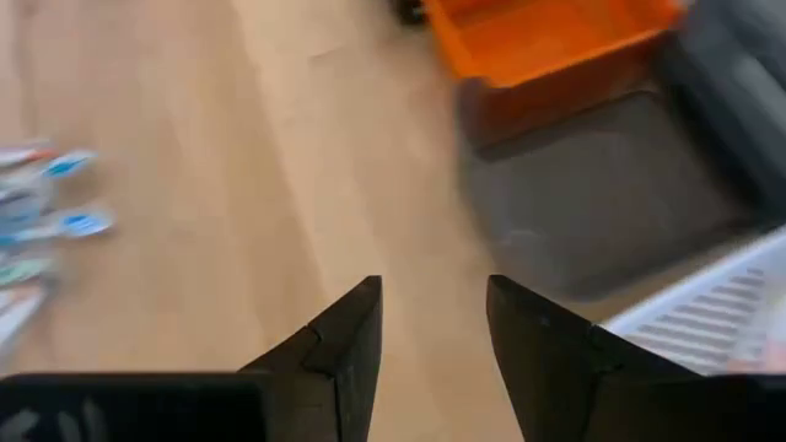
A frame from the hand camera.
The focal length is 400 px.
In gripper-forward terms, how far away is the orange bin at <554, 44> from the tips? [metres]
That'd be 0.262m.
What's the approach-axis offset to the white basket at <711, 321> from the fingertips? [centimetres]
Roughly 11.3cm.
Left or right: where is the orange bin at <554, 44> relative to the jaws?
Right.
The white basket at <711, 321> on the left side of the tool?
No.
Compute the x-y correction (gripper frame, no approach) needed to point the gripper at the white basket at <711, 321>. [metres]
Shift 0.187m to the right and 0.089m down.
